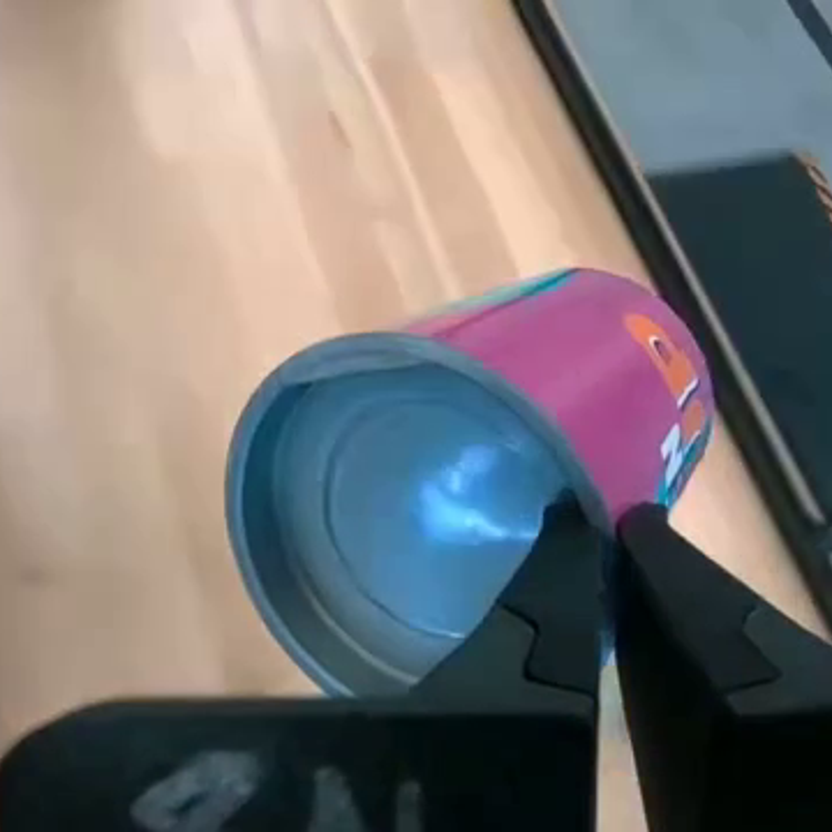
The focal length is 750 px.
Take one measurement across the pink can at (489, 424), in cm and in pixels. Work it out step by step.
Real size ≈ 9.0 cm
Endpoints: (252, 590), (663, 303)
Size in pixels = √((663 − 252)² + (590 − 303)²) = 501 px
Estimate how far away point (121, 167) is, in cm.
56.2
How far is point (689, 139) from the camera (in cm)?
173.8
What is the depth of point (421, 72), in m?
0.64
